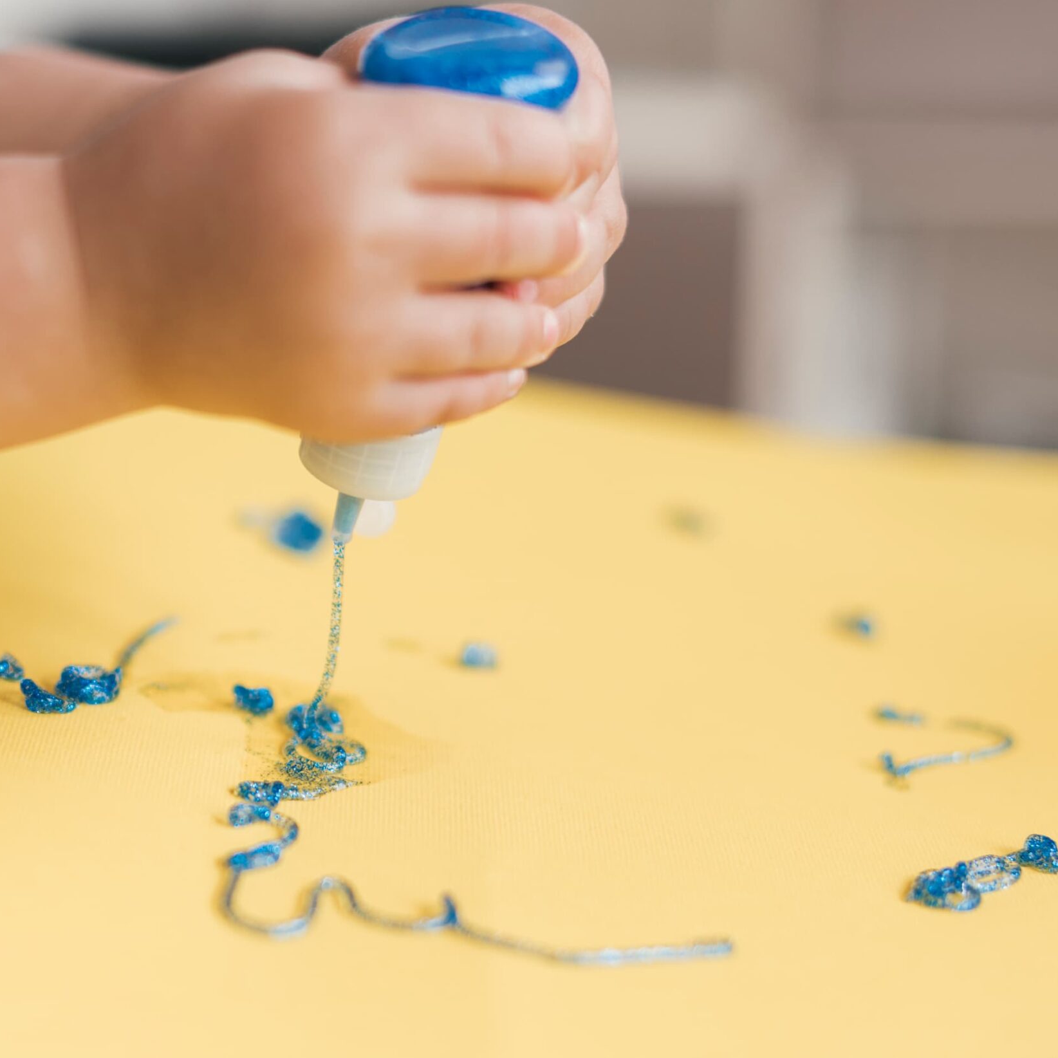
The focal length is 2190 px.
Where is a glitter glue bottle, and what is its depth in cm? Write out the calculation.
Location: (438, 68)
Opposite edges: (344, 538), (482, 9)
Span in pixels = sqrt((482 - 344)**2 + (538 - 9)**2) = 547 px
Physical span ~ 9.6 cm
Depth = focal length * physical span / span in pixels = 2190 * 9.6 / 547 = 38.4 cm
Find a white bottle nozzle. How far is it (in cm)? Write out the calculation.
Location: (369, 472)
Opposite edges: (323, 483), (435, 454)
Span in pixels = sqrt((435 - 323)**2 + (483 - 454)**2) = 116 px
Physical span ~ 2.2 cm
Depth = focal length * physical span / span in pixels = 2190 * 2.2 / 116 = 41.5 cm
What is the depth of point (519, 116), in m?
0.374
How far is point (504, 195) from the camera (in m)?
0.378
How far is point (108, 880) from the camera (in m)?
0.392
